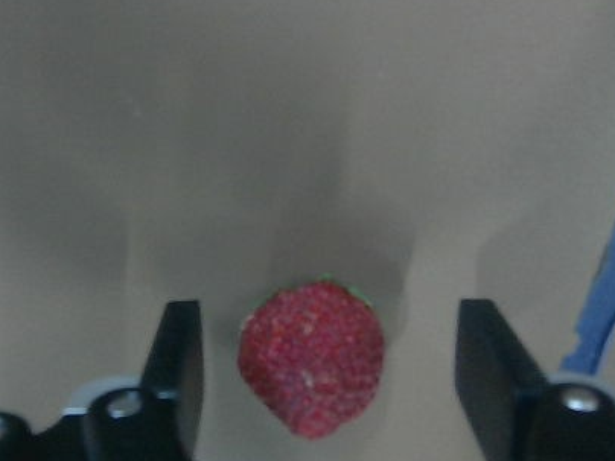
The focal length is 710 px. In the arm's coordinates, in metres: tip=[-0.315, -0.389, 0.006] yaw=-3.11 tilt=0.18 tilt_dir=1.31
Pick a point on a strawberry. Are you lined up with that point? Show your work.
Strawberry: at (312, 344)
Going straight down, the gripper lands at: (330, 343)
Offset right in the picture ≈ -0.004 m
Offset up in the picture ≈ 0.002 m
Picture right, in the arm's axes = (cos(yaw), sin(yaw)) = (cos(-3.11), sin(-3.11)) = (-1.000, -0.032)
Picture up, in the arm's axes = (-sin(yaw), cos(yaw)) = (0.032, -1.000)
Move = offset right × picture right + offset up × picture up = -0.004 × (-1.000, -0.032) + 0.002 × (0.032, -1.000) = (0.004, -0.002) m
Target = tip + move = (-0.315, -0.389) + (0.004, -0.002) = (-0.311, -0.391) m
Length of the move = √(0.004² + (-0.002)²) = 0.004 m
Lined up (within 0.02 m)? 0.004 < 0.02, so yes
